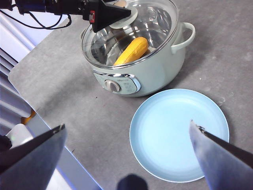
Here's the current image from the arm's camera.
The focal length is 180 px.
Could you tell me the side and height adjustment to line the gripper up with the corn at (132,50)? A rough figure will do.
8 millimeters to the right, 12 millimeters up
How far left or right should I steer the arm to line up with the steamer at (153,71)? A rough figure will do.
50 millimeters to the right
